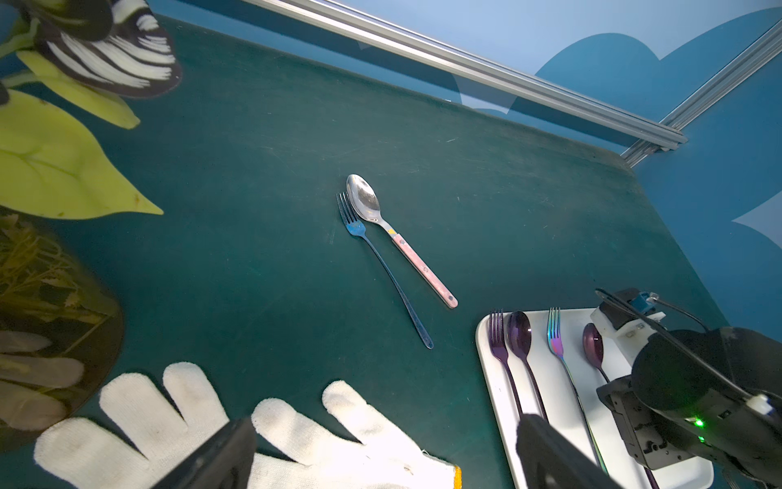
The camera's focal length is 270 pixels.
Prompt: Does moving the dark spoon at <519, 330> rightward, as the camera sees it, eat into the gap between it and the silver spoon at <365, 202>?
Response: No.

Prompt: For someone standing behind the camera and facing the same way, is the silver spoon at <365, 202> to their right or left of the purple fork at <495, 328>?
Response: Left.

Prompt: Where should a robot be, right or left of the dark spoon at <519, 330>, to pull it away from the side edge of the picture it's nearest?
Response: Left.

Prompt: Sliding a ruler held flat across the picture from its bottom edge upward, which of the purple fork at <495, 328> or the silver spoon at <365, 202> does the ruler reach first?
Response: The purple fork.

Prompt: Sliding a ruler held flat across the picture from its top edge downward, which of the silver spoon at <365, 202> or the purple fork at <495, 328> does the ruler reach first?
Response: The silver spoon.

